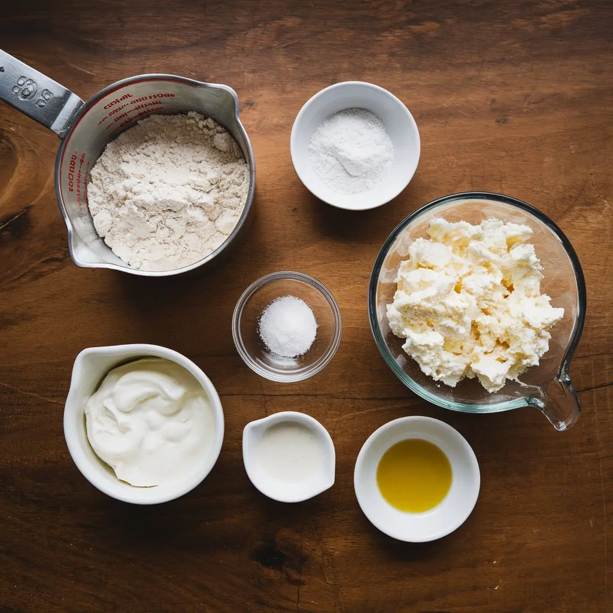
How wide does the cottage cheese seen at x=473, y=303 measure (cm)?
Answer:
Just about 9.8 centimetres.
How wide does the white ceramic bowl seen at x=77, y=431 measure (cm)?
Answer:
Just about 9.1 centimetres.
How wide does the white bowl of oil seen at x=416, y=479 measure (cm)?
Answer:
Just about 7.9 centimetres.
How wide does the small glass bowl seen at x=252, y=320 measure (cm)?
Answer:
Just about 6.9 centimetres.
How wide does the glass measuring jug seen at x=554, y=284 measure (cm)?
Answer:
Just about 12.8 centimetres.
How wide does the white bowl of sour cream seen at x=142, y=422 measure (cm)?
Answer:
Just about 9.3 centimetres.
